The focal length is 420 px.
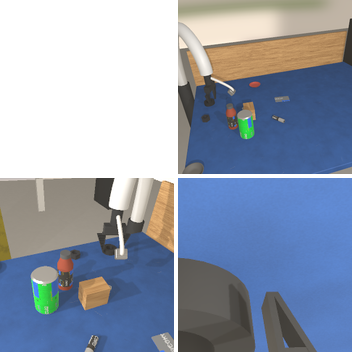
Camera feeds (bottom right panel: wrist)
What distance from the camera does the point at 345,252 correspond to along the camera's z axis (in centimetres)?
14.4

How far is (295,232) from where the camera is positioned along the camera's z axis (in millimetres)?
132

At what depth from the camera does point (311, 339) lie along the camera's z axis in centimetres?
19.4

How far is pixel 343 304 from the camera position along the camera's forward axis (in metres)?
0.172
